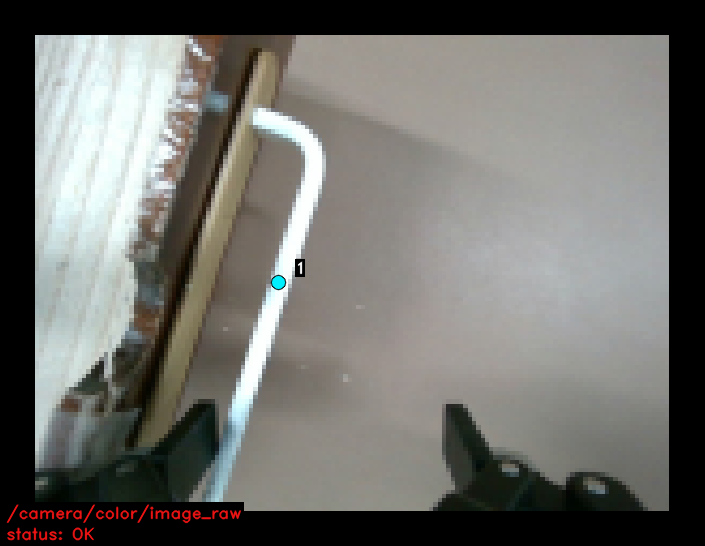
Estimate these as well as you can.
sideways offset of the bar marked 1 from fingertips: Left 1.5 cm
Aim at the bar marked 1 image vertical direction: Up
